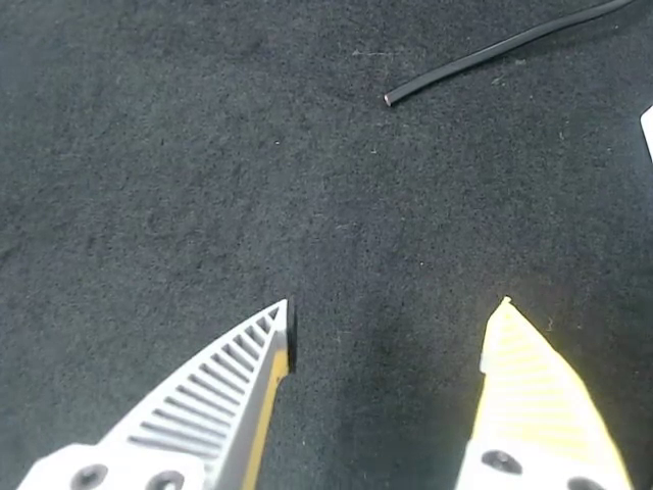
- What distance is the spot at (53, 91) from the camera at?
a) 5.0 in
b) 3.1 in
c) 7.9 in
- c
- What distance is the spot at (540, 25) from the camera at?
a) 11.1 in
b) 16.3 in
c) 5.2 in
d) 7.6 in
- d
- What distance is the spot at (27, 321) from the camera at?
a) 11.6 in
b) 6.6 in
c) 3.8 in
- b
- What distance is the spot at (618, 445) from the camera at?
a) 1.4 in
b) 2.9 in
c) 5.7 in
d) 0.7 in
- c
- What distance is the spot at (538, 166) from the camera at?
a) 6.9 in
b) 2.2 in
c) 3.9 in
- a
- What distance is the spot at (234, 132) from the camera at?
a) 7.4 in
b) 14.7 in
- a
